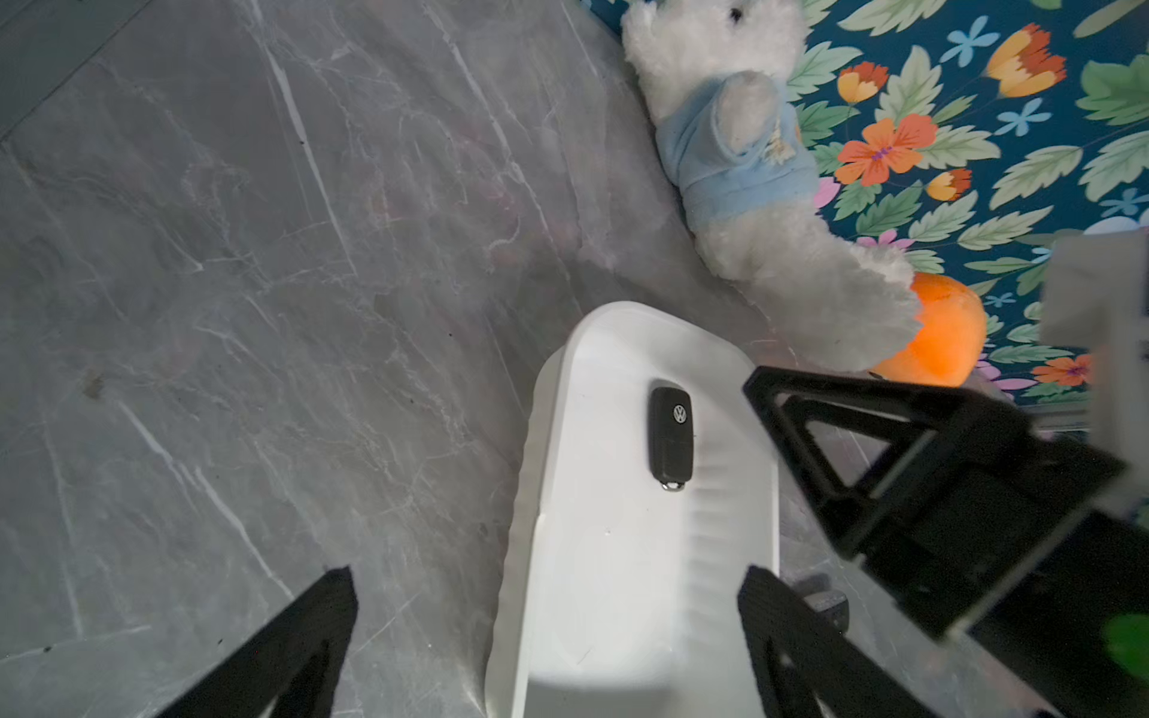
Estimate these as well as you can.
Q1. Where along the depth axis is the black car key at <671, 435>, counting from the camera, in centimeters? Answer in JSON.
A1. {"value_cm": 28.5}

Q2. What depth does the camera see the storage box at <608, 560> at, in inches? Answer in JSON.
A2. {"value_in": 10.3}

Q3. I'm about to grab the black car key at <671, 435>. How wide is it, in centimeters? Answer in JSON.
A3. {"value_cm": 3.4}

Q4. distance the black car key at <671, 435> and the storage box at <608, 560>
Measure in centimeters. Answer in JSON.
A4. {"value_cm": 9.0}

